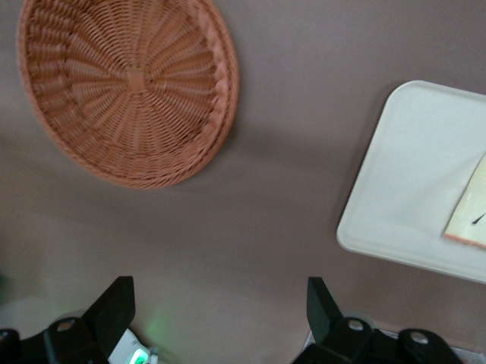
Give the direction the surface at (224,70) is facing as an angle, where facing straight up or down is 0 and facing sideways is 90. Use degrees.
About 60 degrees.
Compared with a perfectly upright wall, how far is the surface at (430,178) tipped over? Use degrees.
About 90 degrees.
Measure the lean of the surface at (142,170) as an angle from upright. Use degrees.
About 36 degrees.
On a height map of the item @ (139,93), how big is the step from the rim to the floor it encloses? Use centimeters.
About 5 centimetres.
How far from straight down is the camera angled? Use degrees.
About 22 degrees.
